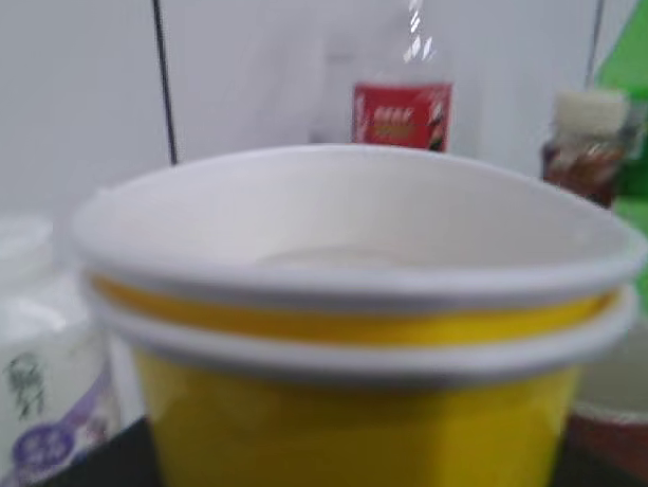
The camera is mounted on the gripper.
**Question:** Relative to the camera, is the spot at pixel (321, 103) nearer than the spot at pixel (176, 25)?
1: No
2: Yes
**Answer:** 1: No

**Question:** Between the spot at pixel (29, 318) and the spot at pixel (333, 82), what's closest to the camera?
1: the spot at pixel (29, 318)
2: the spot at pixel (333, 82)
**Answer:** 1: the spot at pixel (29, 318)

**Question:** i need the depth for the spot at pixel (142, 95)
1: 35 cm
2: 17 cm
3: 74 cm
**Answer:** 1: 35 cm

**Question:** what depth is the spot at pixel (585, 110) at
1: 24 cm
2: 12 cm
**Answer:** 1: 24 cm

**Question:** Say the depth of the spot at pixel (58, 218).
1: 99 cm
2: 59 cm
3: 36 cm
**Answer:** 3: 36 cm

